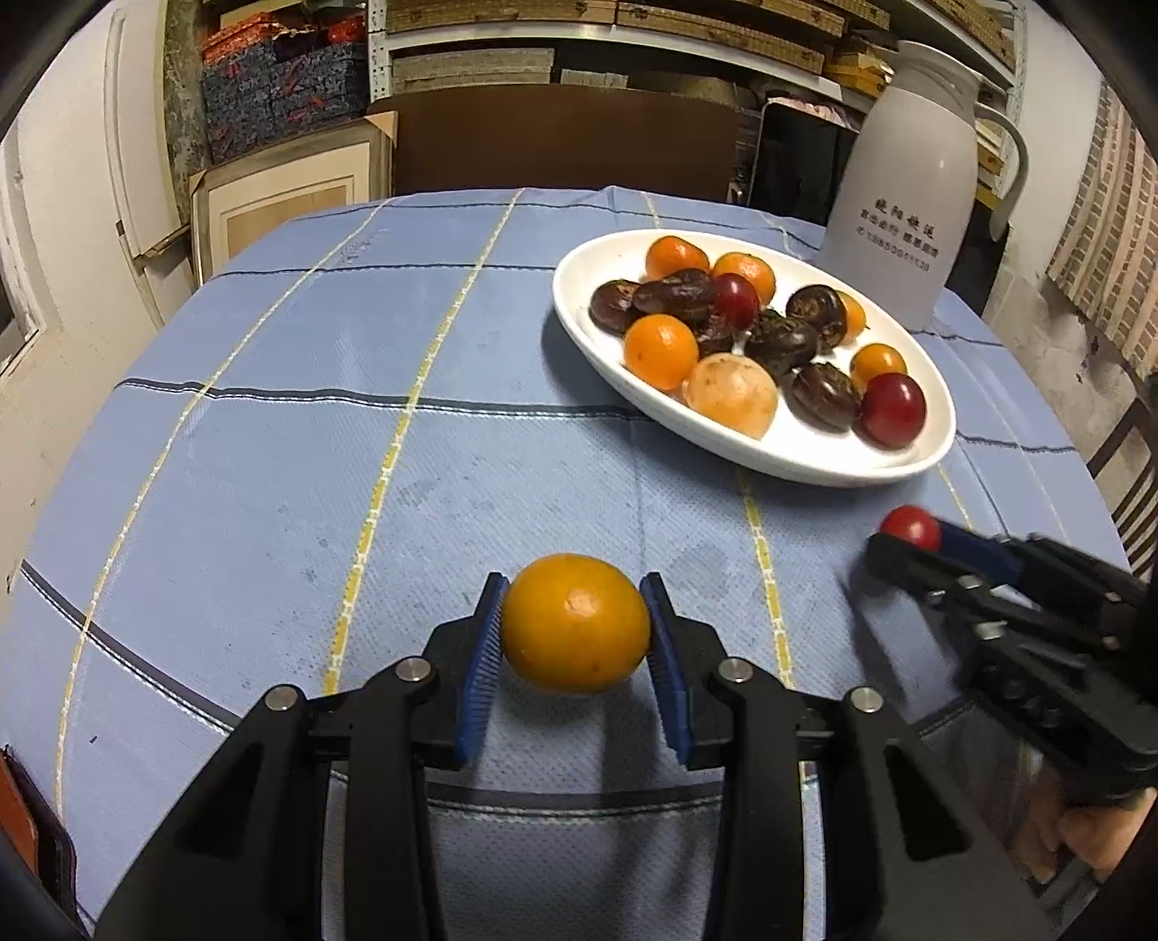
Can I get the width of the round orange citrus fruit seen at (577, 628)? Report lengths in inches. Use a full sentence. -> The true width of the round orange citrus fruit seen at (577, 628) is 1.4 inches.
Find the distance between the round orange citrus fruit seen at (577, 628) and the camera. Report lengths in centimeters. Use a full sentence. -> The z-distance from the camera to the round orange citrus fruit seen at (577, 628) is 9.3 centimeters.
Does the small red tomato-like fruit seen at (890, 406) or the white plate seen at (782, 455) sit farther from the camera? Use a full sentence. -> In this photo, of the small red tomato-like fruit seen at (890, 406) and the white plate seen at (782, 455), the more distant one is the small red tomato-like fruit.
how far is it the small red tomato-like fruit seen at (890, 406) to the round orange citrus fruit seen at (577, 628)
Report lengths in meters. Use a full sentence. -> The estimated distance from the round orange citrus fruit seen at (577, 628) to the small red tomato-like fruit seen at (890, 406) is 0.197 meters.
